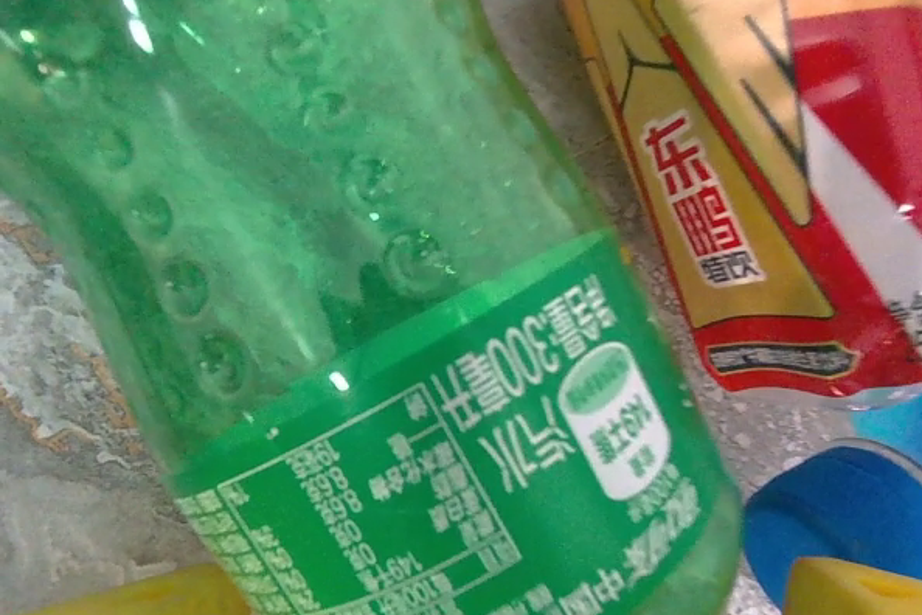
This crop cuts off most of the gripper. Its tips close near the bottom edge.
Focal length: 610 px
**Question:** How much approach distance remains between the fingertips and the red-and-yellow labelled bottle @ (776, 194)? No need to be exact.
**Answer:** 2 centimeters

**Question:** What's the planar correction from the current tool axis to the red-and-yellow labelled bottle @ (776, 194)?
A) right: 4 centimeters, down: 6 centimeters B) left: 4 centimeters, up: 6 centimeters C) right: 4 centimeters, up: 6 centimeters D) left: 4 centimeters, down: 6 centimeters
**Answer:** C

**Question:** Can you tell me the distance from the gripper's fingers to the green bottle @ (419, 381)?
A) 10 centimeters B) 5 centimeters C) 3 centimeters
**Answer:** B

